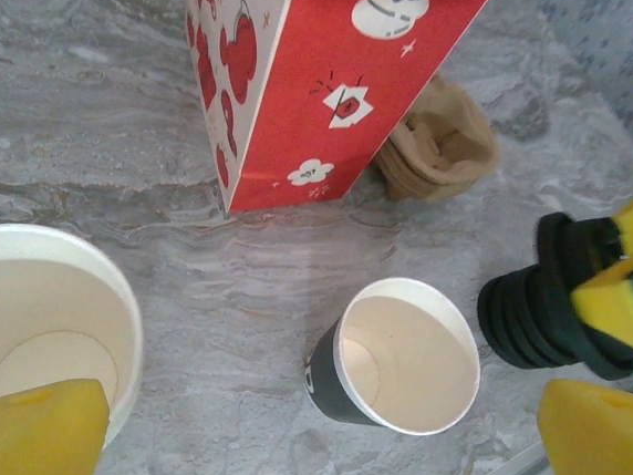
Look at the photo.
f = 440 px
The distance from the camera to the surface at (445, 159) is 423 millimetres.
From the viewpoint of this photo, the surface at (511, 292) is 375 millimetres away.
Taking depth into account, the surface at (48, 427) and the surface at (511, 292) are 370 millimetres apart.
